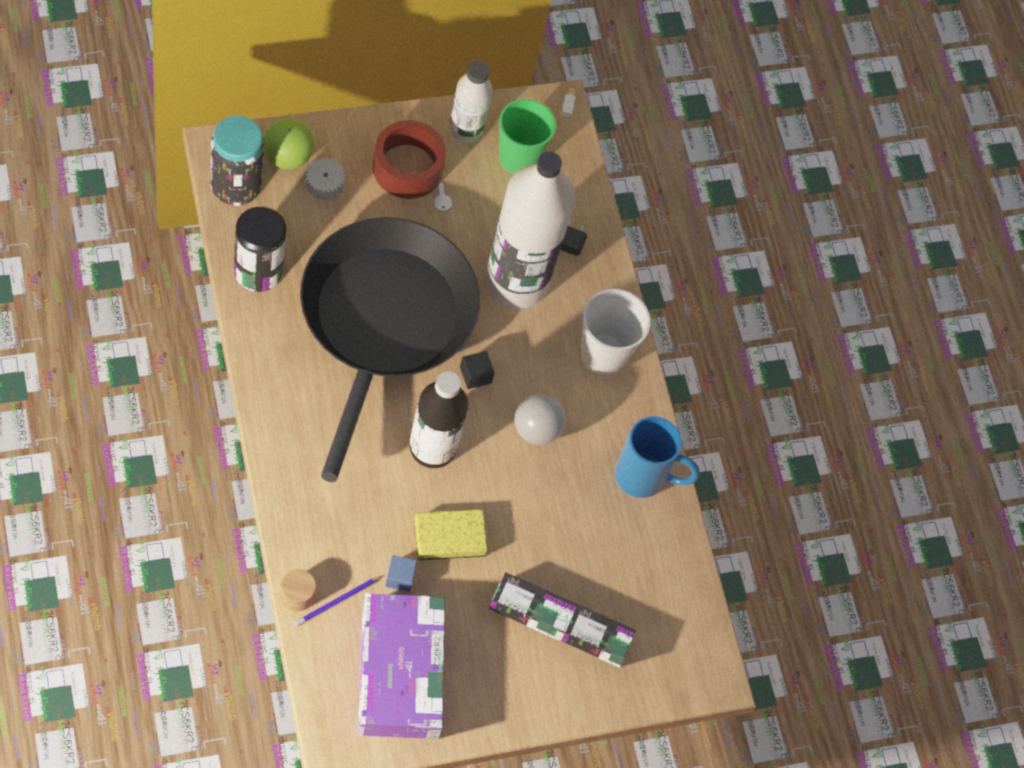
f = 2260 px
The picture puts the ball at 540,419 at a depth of 9.6 feet.
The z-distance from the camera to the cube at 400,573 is 9.3 feet.
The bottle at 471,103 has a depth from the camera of 10.1 feet.
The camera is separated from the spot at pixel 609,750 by 11.4 feet.
